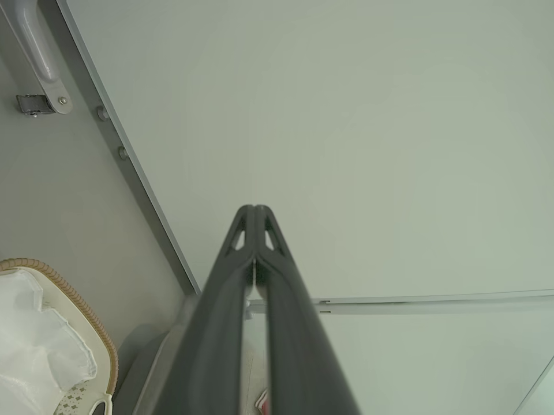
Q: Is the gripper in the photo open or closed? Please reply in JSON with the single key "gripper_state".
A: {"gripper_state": "closed"}
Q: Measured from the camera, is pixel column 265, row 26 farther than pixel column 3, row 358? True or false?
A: True.
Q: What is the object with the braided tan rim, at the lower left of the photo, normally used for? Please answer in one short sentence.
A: It is normally used for holding or storing items.
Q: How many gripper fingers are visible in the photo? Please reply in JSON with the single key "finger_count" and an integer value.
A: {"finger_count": 2}
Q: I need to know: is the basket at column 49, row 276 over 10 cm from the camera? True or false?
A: True.
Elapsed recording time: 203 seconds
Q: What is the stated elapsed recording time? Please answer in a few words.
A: 203 seconds
